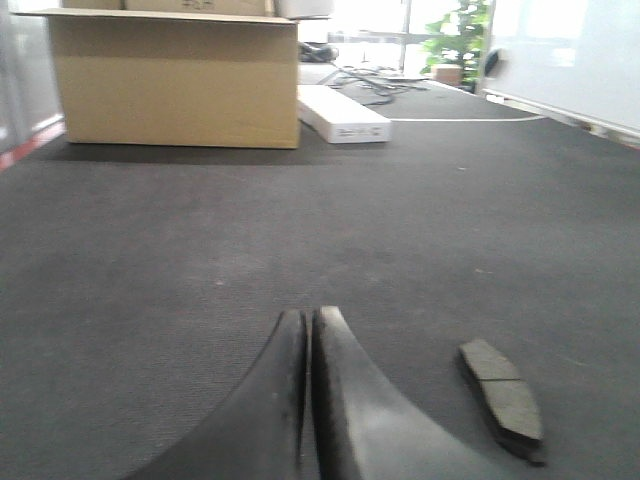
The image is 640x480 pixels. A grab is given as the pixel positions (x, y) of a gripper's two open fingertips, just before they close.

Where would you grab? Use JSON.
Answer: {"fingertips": [[460, 392], [536, 392]]}

